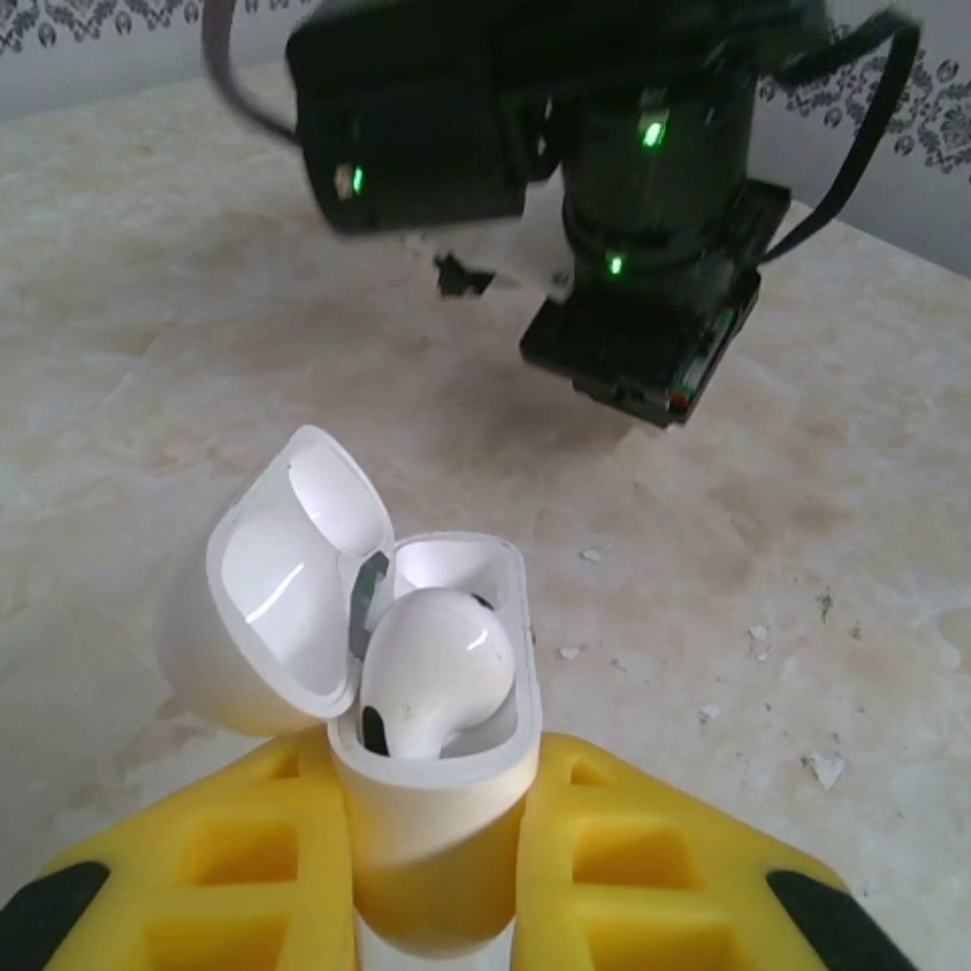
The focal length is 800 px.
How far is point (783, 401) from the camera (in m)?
0.434
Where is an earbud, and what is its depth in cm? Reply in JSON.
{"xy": [439, 656], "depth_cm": 7.8}
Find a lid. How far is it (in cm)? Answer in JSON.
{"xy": [261, 652], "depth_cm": 7.5}
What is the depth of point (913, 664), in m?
0.319
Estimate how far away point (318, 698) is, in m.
0.077
